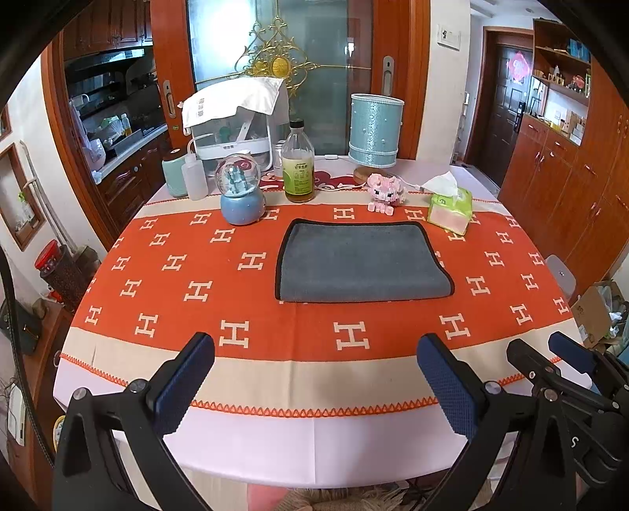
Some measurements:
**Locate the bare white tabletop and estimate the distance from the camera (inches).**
This photo doesn't show any bare white tabletop.

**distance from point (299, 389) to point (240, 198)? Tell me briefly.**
Point (299, 389) and point (240, 198) are 14.8 inches apart.

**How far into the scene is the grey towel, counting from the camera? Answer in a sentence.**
The photo places the grey towel at a depth of 16.3 inches.

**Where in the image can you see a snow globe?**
(241, 193)

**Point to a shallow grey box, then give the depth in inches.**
There isn't a shallow grey box in this view.

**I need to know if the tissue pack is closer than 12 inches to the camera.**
no

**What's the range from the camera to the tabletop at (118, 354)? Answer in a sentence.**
From the viewpoint of this photo, the tabletop at (118, 354) is 11.7 inches away.

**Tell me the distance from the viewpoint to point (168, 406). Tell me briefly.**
Judging by eye, point (168, 406) is 2.6 inches from the camera.

